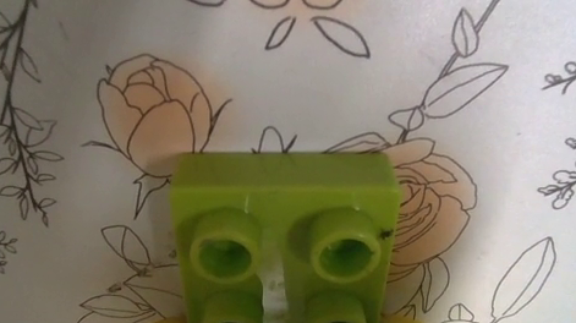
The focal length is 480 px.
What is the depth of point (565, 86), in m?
0.066
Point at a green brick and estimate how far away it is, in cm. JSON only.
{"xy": [285, 234], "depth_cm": 6.9}
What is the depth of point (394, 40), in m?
0.062
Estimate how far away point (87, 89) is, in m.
0.066
